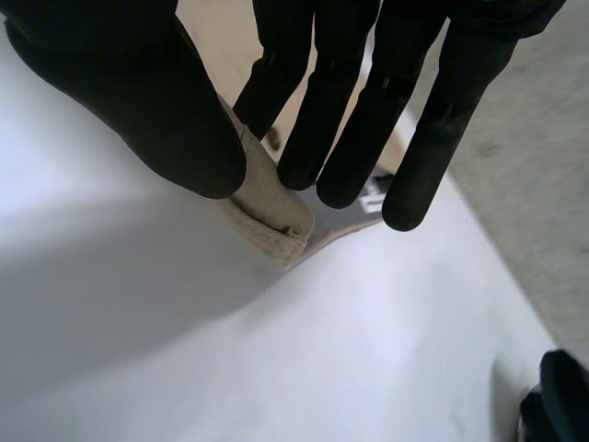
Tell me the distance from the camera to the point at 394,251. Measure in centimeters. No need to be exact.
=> 35cm
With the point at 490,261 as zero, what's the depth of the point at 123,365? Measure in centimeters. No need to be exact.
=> -39cm
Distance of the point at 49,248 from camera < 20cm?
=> yes
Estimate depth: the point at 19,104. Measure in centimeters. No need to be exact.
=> 18cm
